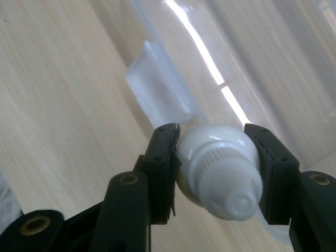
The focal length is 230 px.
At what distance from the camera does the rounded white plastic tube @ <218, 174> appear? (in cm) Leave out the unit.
6.9
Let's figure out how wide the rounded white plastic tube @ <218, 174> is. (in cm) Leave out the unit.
2.8
